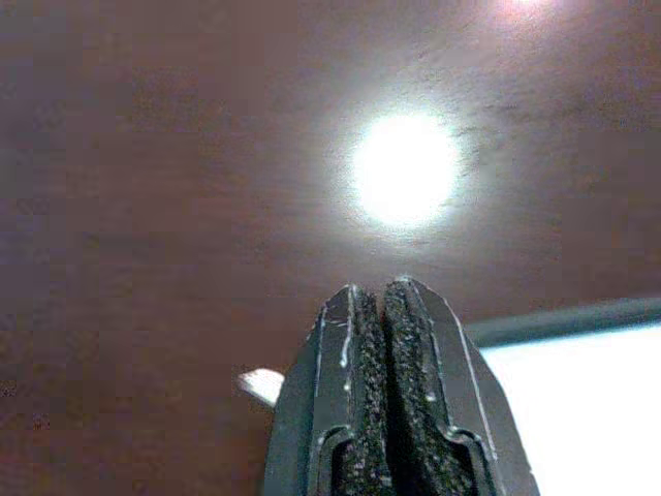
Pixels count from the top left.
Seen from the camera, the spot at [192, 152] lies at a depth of 0.133 m.
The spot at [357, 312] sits 0.085 m from the camera.
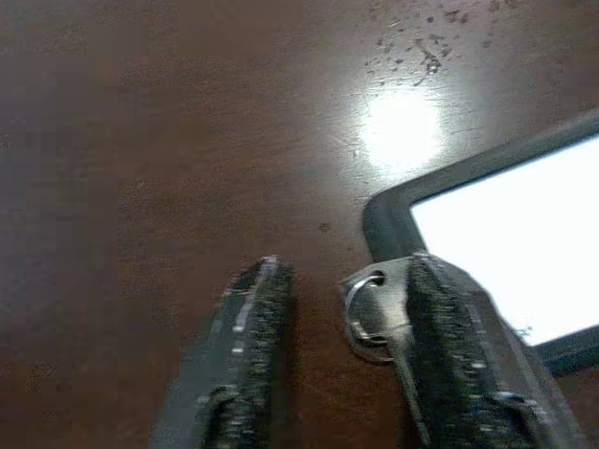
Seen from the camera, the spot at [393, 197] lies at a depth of 0.121 m.
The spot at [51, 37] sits 0.170 m from the camera.
